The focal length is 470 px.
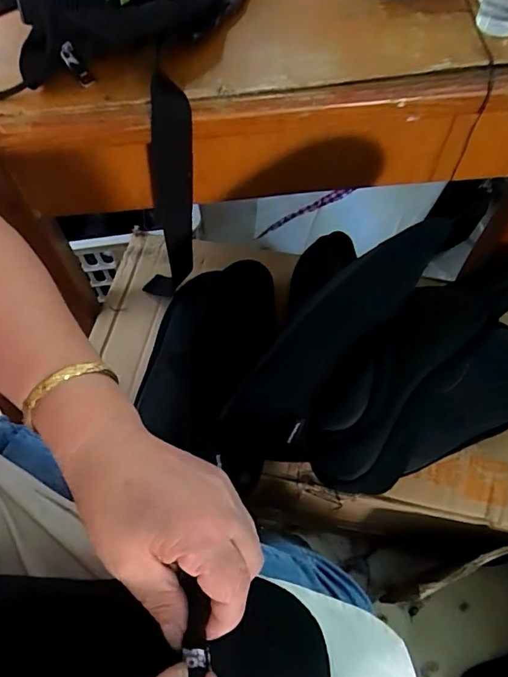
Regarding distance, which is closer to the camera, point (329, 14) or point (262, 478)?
point (329, 14)

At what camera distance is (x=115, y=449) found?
10.03 inches

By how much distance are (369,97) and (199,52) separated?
140 mm

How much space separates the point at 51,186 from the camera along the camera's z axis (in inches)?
17.31

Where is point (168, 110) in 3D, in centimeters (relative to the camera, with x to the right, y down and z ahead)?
(-6.7, -17.4, 37.4)

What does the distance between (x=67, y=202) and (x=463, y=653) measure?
791 millimetres

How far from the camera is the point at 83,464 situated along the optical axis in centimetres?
24.8

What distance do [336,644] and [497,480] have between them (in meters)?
0.30

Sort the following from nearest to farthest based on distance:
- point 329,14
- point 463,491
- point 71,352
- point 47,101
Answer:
point 71,352, point 47,101, point 329,14, point 463,491

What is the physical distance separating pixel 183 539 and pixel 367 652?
158 millimetres

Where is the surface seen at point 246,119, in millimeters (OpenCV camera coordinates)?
(-7, -171, 384)

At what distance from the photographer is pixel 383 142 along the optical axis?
0.44 meters

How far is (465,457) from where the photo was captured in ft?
1.67

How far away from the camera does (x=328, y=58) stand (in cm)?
39.1

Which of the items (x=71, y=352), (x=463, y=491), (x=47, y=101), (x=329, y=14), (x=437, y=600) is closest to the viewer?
(x=71, y=352)

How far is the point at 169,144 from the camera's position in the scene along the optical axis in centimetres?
39.1

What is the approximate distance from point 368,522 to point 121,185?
1.622 feet

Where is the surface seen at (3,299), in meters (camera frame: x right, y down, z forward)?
(-0.156, -0.023, 0.292)

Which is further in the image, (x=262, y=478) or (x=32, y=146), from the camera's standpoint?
(x=262, y=478)

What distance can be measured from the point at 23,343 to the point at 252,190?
0.914 feet

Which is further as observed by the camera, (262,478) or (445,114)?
(262,478)

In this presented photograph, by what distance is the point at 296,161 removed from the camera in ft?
1.47

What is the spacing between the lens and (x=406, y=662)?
299 millimetres
